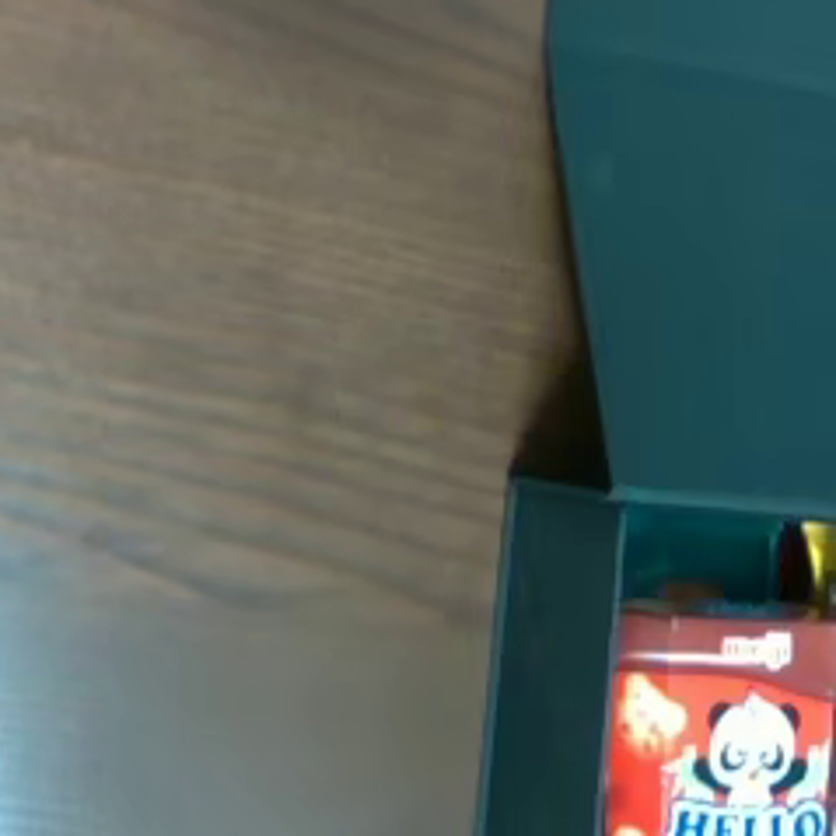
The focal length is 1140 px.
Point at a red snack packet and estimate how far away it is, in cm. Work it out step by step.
Pixel: (725, 680)
Edges: (606, 755), (830, 768)
Apparent span = √((830 − 606)² + (768 − 755)²) = 224 px
Actual span ≈ 7.0 cm
Distance = focal length × actual span ÷ apparent span = 1140 × 7.0 ÷ 224 = 35.6 cm
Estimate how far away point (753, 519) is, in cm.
38.7
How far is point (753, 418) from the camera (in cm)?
36.4
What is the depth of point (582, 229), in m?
0.39
